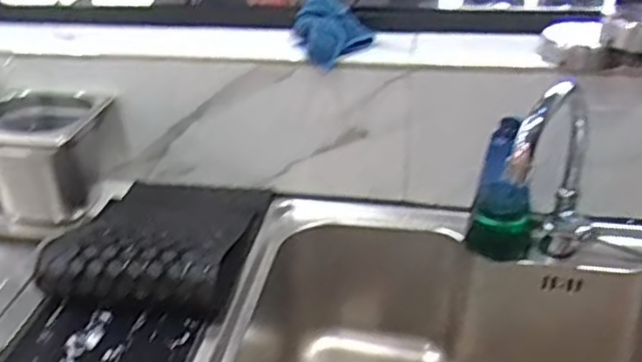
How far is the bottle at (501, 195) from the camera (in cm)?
83.5
